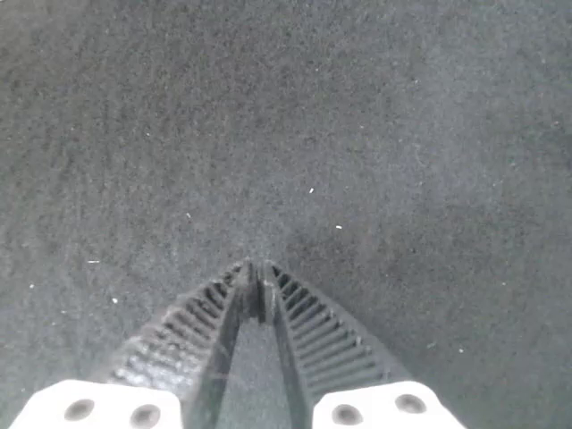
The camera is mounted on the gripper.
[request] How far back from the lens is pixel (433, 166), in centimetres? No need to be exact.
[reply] About 15 centimetres
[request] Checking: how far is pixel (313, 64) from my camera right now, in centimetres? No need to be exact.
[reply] About 16 centimetres
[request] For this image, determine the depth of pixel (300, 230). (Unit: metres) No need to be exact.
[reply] About 0.15 metres
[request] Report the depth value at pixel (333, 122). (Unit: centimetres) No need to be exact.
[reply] About 16 centimetres
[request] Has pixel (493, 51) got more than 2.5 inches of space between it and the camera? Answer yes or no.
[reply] Yes
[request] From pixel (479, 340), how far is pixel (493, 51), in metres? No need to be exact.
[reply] About 0.11 metres
